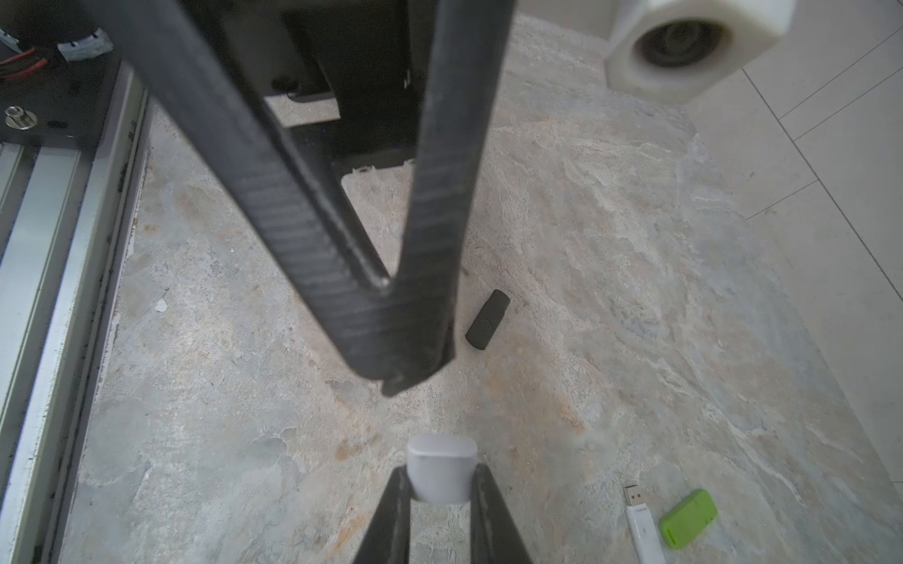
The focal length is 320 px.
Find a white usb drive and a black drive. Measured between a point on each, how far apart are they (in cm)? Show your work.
White usb drive: pixel (645, 532), depth ≈ 24.0 cm
Black drive: pixel (487, 320), depth ≈ 26.7 cm
Difference across the image ≈ 18.8 cm
Depth difference = 26.7 - 24.0 = 2.7 cm
Straight-line distance = √(difference across the image² + depth difference²) = √(18.8² + 2.7²) = 19.0 cm
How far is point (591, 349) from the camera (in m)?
0.294
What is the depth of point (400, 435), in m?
0.221
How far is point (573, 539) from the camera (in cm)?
22.5
